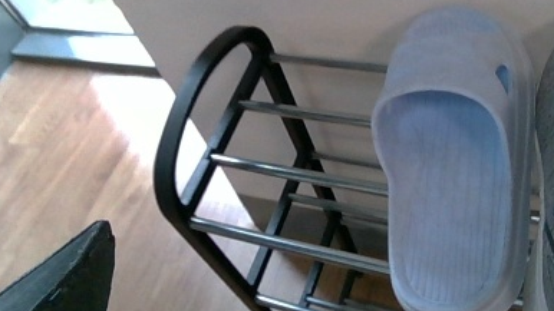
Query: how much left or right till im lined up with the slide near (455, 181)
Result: right: 8.9 centimeters
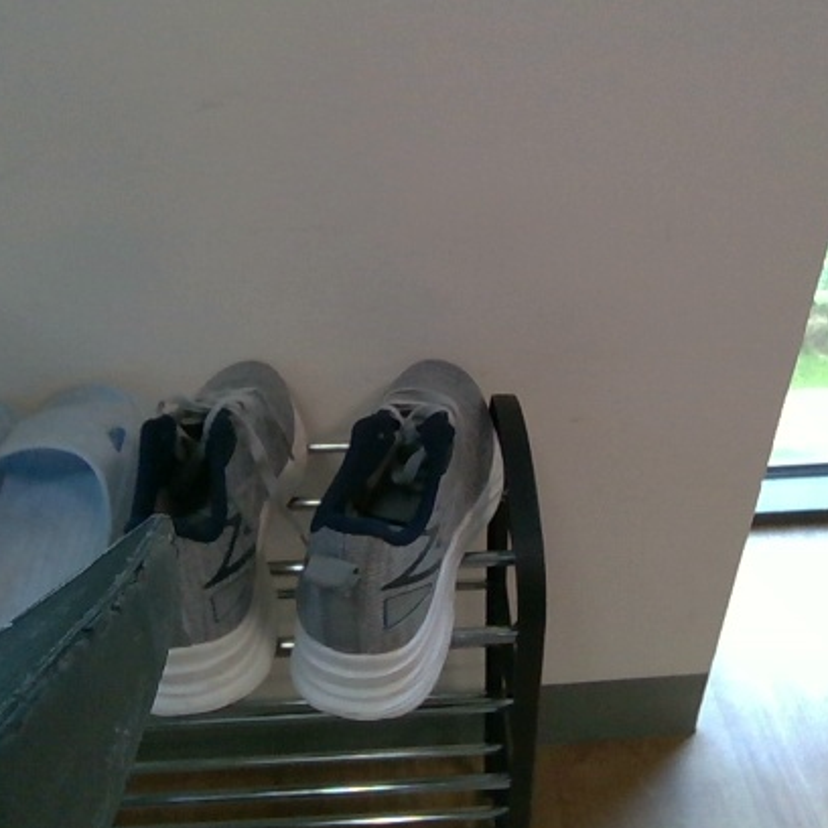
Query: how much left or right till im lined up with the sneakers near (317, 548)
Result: left: 8.1 centimeters
